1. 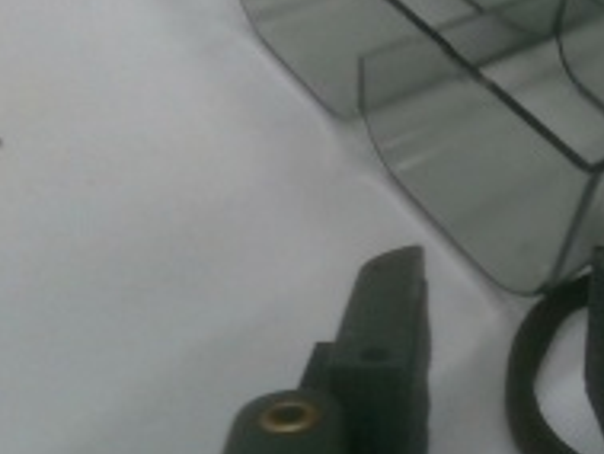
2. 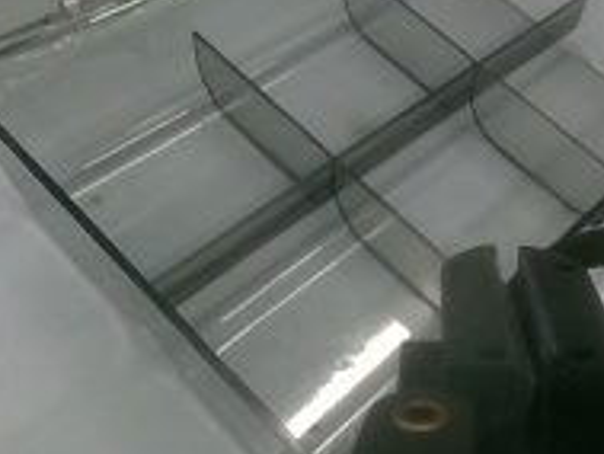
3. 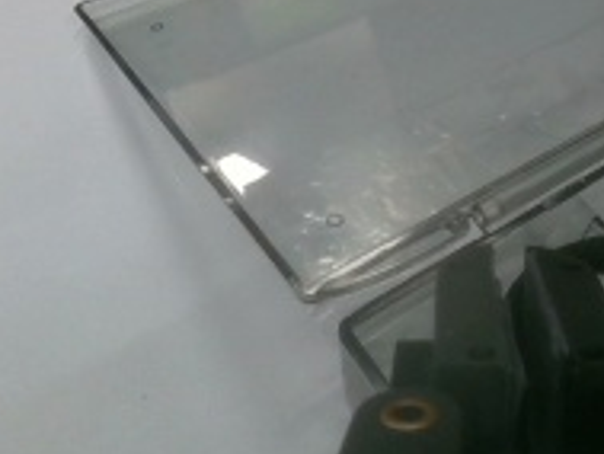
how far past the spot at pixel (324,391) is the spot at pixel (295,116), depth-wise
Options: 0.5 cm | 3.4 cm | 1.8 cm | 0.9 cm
3.4 cm
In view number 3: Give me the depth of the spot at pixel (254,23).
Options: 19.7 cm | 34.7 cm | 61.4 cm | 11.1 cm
19.7 cm
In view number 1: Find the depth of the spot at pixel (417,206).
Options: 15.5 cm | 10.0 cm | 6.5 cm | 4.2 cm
15.5 cm
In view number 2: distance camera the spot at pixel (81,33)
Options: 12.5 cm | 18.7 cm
18.7 cm
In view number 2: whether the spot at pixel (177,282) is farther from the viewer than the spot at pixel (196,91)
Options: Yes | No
No
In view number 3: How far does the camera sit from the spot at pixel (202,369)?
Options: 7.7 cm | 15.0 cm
15.0 cm
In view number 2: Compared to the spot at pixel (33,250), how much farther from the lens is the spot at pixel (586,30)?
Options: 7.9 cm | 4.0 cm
4.0 cm
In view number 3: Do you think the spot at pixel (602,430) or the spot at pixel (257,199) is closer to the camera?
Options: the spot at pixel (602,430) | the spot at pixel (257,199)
the spot at pixel (602,430)
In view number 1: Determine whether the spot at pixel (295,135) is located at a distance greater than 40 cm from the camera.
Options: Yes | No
No
